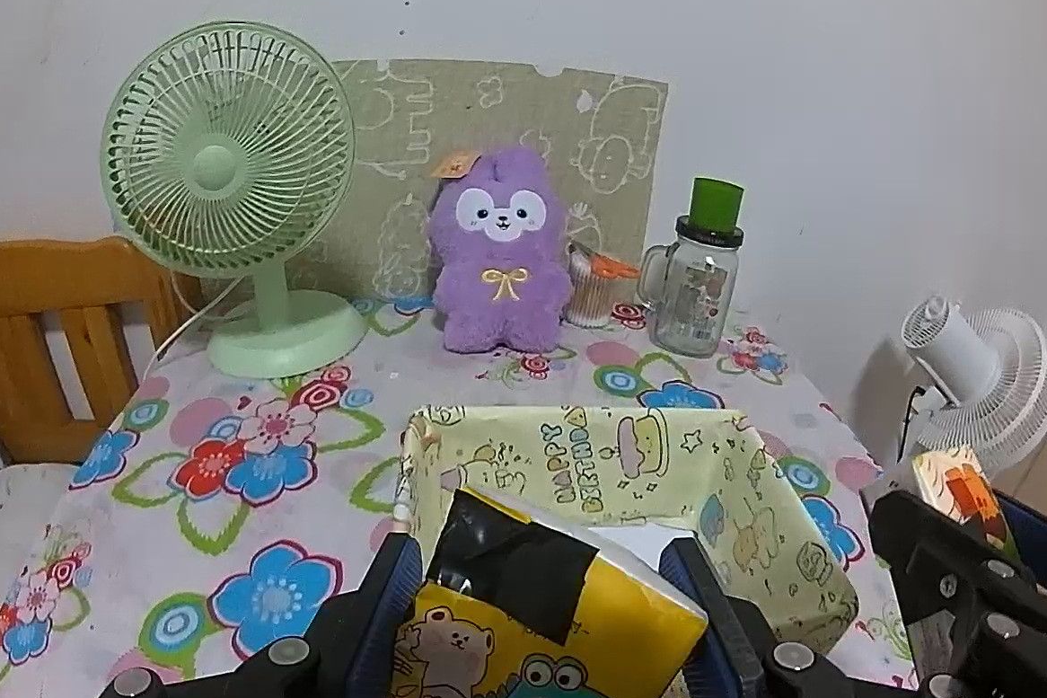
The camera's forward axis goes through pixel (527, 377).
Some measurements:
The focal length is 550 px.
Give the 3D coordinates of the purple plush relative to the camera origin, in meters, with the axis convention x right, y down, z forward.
-0.038, -0.176, 0.521
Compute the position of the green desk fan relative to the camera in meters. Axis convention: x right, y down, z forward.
-0.222, -0.188, 0.321
